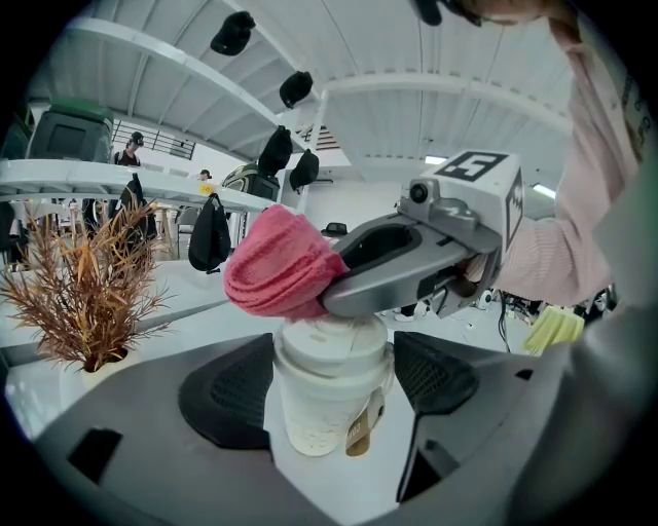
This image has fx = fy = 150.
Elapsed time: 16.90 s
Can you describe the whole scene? In a bright room with a white ceiling, a white lidded cup stands between two black gripper pads, and another gripper holds a pink cloth against its top. A plant with brown, dry-looking leaves is on the left, and a person in a pink sleeve is on the right. Black items hang in the background, where other people are also visible.
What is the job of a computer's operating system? It manages the computer's hardware and lets other programs run.
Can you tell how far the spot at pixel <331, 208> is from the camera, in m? 4.36
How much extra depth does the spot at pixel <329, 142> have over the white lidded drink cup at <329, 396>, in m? 3.35
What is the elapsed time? 16.90 s
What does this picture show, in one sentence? A wide-angle view shows a white lidded cup between the black pads of a gripper, while a second grey gripper holds a bunched pink cloth at the top of the cup.
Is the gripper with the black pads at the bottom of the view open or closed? Open, with the cup between its pads
